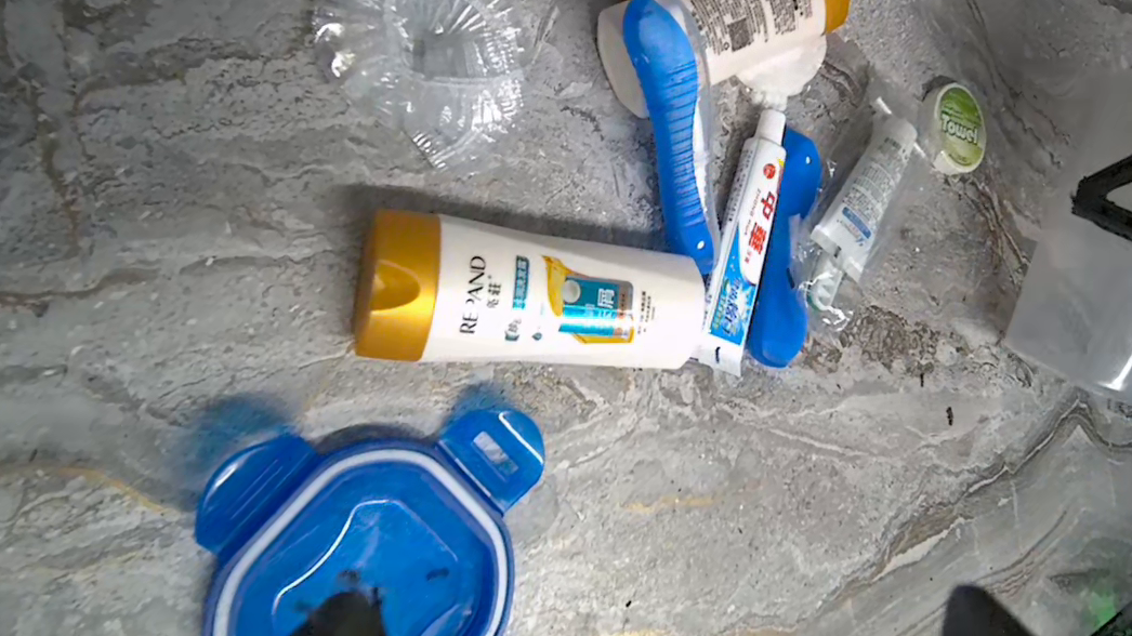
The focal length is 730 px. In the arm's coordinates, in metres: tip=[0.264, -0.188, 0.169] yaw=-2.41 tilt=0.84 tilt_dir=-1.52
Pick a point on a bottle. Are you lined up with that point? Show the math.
Bottle: at (539, 288)
Spot straight below the gripper: (376, 469)
Gap right in the image ≈ 0.044 m
Gap up in the image ≈ 0.052 m
Image right, in the arm's axes = (cos(yaw), sin(yaw)) = (cos(-2.41), sin(-2.41)) = (-0.744, -0.668)
Image up, in the arm's axes = (-sin(yaw), cos(yaw)) = (0.668, -0.744)
Move = gap right · image right + gap up · image up = 0.044 · (-0.744, -0.668) + 0.052 · (0.668, -0.744) = (0.002, -0.068) m
Goal = tip + move = (0.264, -0.188) + (0.002, -0.068) = (0.266, -0.256) m
Length of the move = √(0.002² + (-0.068)²) = 0.068 m
Lined up (within 0.02 m)? 0.068 ≥ 0.02, so no
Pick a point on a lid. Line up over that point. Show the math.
Lid: at (312, 509)
Spot straight below the gripper: (376, 469)
Gap right in the image ≈ -0.017 m
Gap up in the image ≈ -0.009 m
Image right, in the arm's axes = (cos(yaw), sin(yaw)) = (cos(-2.41), sin(-2.41)) = (-0.744, -0.668)
Image up, in the arm's axes = (-sin(yaw), cos(yaw)) = (0.668, -0.744)
Move = gap right · image right + gap up · image up = -0.017 · (-0.744, -0.668) + (-0.009) · (0.668, -0.744) = (0.007, 0.018) m
Goal = tip + move = (0.264, -0.188) + (0.007, 0.018) = (0.271, -0.170) m
Length of the move = √(0.007² + 0.018²) = 0.019 m
Lined up to begin with (within 0.02 m)? 0.019 < 0.02, so yes
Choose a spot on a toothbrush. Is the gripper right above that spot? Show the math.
Toothbrush: at (680, 115)
Spot straight below the gripper: (376, 469)
Gap right in the image ≈ 0.092 m
Gap up in the image ≈ 0.112 m
Image right, in the arm's axes = (cos(yaw), sin(yaw)) = (cos(-2.41), sin(-2.41)) = (-0.744, -0.668)
Image up, in the arm's axes = (-sin(yaw), cos(yaw)) = (0.668, -0.744)
Move = gap right · image right + gap up · image up = 0.092 · (-0.744, -0.668) + 0.112 · (0.668, -0.744) = (0.006, -0.145) m
Goal = tip + move = (0.264, -0.188) + (0.006, -0.145) = (0.270, -0.333) m
Length of the move = √(0.006² + (-0.145)²) = 0.145 m
Lined up (within 0.02 m)? 0.145 ≥ 0.02, so no
